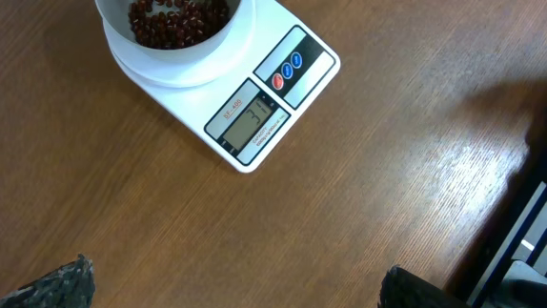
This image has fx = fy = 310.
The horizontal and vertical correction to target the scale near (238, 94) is 0.4 centimeters to the left and 0.8 centimeters up.
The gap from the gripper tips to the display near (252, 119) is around 21.9 centimeters.
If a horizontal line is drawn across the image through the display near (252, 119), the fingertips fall below it.
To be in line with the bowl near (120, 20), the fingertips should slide 10.4 centimeters to the left.
